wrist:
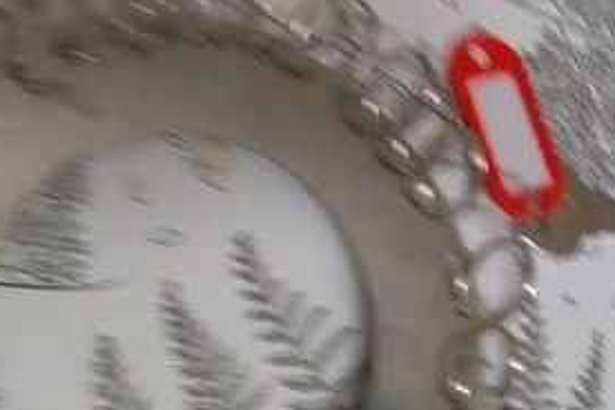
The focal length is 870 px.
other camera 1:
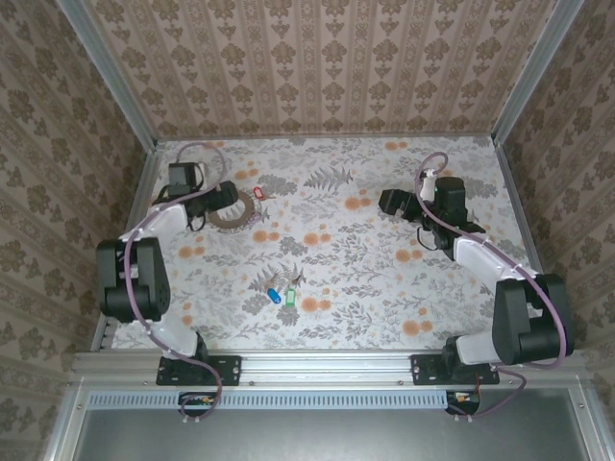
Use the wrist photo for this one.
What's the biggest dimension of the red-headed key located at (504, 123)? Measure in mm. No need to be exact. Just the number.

51

